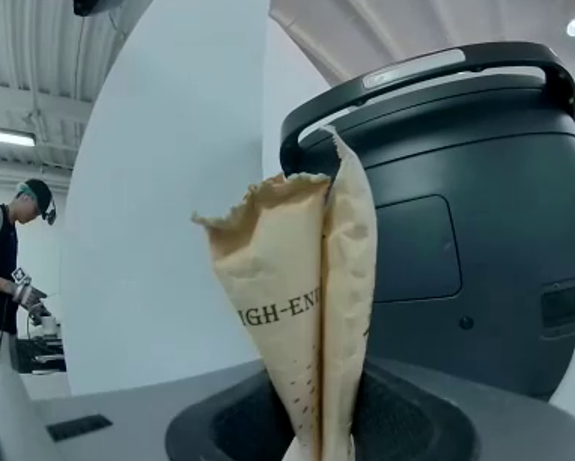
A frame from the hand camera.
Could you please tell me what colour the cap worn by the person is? The cap looks black or very dark.
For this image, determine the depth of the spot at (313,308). Around 73 mm.
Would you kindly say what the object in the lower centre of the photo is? It is a paper packet or wrapper with printing on it.
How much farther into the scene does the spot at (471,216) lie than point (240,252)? Looks like 139 mm.
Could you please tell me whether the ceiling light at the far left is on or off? The ceiling light at the far left is on.
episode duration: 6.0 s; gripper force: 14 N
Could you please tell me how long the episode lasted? The episode lasted 6.0 s.
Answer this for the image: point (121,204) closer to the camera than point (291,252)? no
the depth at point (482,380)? Its depth is about 168 mm.
